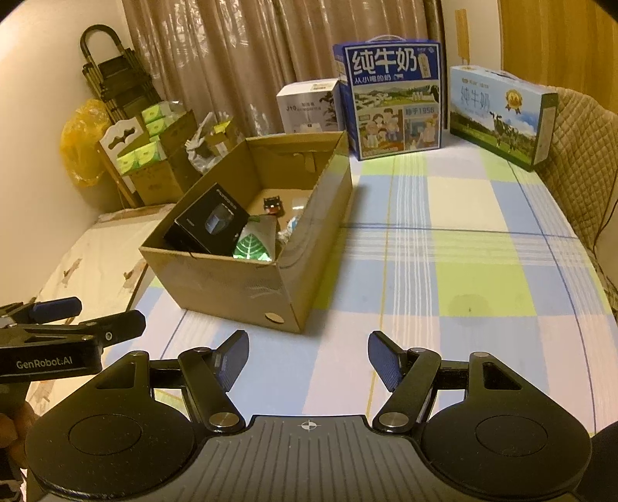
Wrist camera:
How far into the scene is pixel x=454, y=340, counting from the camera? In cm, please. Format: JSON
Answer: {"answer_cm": 31.2}
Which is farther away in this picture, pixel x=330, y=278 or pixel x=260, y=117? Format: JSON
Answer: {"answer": "pixel x=260, y=117"}
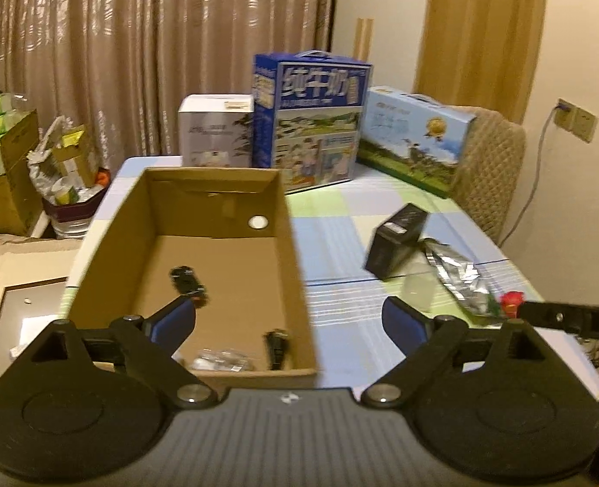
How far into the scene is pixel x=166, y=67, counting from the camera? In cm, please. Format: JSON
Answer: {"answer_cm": 126.5}
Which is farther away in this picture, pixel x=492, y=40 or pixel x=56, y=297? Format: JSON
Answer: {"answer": "pixel x=492, y=40"}
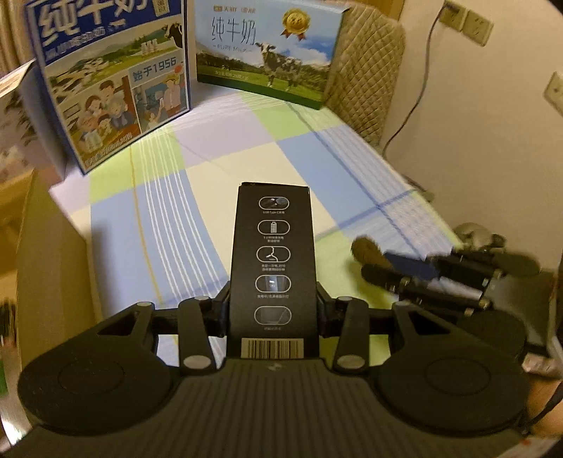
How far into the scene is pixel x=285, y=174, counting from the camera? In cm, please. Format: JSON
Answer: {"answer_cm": 36.1}
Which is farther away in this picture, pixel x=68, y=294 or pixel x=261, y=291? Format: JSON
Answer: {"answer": "pixel x=68, y=294"}
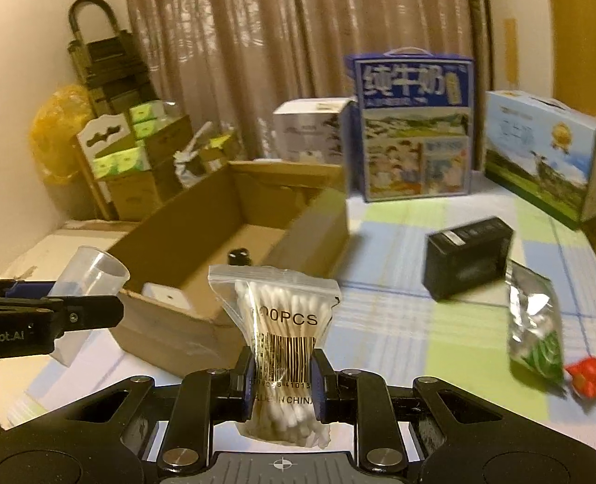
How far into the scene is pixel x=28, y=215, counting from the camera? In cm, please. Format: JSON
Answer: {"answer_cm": 134.1}
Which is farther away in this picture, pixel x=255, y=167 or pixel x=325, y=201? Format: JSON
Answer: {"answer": "pixel x=255, y=167"}
